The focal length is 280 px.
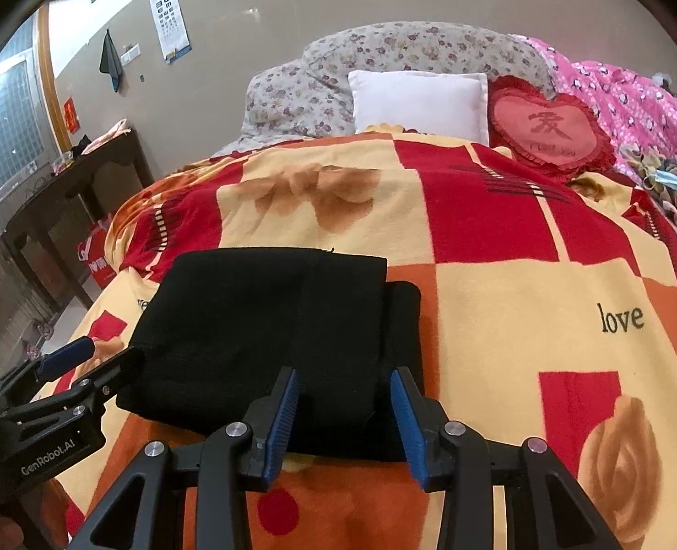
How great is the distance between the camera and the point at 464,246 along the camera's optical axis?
240mm

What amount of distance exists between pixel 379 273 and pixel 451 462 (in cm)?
14.3

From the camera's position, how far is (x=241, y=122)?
1.175 meters

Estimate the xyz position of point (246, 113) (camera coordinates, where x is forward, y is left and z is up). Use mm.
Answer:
(878, 333, 599)

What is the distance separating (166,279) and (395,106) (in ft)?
2.312

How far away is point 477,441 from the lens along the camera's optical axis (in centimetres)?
6.3

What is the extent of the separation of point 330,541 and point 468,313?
191 mm

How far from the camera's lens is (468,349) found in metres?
0.190

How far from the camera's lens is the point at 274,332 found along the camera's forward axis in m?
0.174

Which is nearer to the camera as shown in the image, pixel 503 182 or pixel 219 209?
pixel 503 182

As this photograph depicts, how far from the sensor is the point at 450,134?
62.6 centimetres

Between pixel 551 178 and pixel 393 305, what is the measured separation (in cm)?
69.9

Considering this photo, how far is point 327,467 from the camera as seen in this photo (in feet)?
0.468

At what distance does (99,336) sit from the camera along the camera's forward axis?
26.3 cm

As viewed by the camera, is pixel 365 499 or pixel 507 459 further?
pixel 365 499

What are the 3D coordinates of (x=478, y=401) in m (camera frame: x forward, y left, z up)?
(0.160, -0.095, -0.083)

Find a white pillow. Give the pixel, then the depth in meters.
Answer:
(418, 100), 0.640 meters

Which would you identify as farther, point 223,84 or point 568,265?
point 223,84
